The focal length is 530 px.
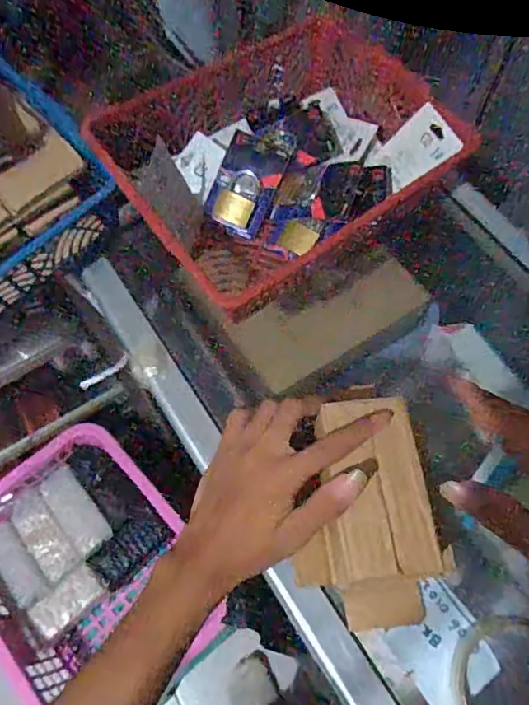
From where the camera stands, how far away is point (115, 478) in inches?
36.99

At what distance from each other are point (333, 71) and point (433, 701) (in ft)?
1.92

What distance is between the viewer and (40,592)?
0.88 meters

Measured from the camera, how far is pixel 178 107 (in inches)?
20.56

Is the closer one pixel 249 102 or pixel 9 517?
pixel 249 102

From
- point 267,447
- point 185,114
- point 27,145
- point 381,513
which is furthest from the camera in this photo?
point 185,114

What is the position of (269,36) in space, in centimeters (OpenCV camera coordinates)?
(0.5, -33.5, 55.8)

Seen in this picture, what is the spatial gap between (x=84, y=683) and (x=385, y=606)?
0.21 meters

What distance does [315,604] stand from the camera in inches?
15.07

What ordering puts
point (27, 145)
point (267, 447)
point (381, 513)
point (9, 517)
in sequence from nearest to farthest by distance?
1. point (381, 513)
2. point (267, 447)
3. point (27, 145)
4. point (9, 517)

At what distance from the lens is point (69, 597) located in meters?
0.86

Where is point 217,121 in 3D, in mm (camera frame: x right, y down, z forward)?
(-48, -238, 541)

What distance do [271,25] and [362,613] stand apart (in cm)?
56.5

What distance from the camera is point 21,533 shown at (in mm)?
908

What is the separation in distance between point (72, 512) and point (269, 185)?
0.70 metres

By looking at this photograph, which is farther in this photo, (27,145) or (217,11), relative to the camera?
(217,11)

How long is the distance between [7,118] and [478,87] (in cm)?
43.5

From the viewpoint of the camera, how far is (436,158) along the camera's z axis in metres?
0.49

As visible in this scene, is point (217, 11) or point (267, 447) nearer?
point (267, 447)

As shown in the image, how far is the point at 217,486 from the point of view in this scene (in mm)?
386

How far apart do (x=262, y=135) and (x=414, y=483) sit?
0.36 m

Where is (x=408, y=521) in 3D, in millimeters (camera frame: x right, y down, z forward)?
(94, 110, 343)

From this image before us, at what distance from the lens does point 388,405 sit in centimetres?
38.1
